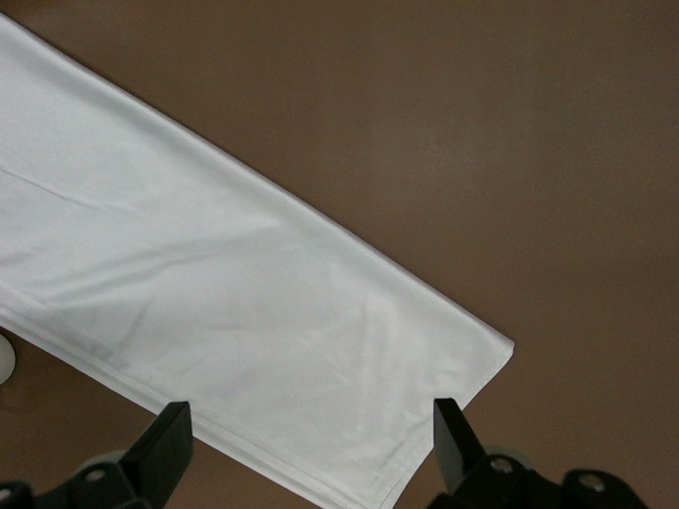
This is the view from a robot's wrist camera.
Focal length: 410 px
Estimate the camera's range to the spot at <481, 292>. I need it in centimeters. about 44.8 centimeters
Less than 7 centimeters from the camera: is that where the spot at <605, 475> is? nope
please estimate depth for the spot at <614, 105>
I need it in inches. about 16.6 inches
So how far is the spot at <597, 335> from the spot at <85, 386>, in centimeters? about 59.4 centimeters
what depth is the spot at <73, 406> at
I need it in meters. about 0.486 meters
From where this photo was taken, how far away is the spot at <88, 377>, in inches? about 18.9 inches
